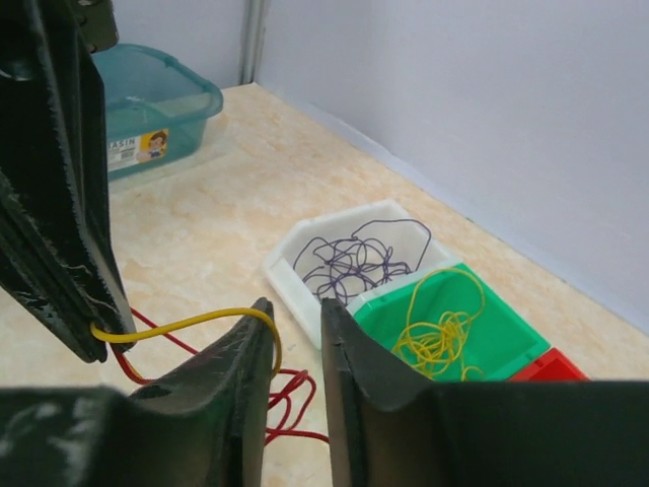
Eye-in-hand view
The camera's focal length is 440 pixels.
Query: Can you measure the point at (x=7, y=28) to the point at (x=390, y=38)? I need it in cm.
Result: Just about 73 centimetres.
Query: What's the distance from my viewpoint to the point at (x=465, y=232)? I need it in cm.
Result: Around 67 centimetres.
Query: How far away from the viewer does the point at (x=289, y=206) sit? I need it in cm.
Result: 62 centimetres from the camera.
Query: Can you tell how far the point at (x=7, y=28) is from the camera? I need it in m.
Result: That's 0.07 metres.
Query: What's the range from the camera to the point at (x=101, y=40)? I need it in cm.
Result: It's 12 centimetres away.
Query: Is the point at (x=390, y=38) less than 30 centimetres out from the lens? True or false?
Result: False.
